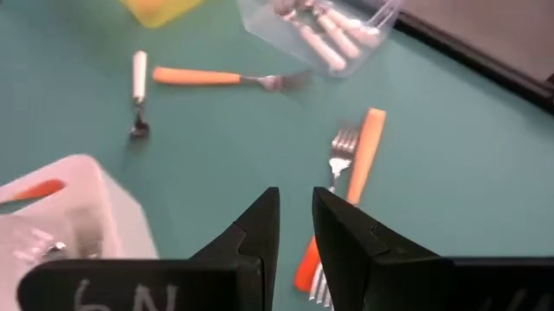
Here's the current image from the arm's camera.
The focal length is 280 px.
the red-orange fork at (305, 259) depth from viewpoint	0.249 m
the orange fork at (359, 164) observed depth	0.278 m
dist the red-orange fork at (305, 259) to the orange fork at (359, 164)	0.105 m
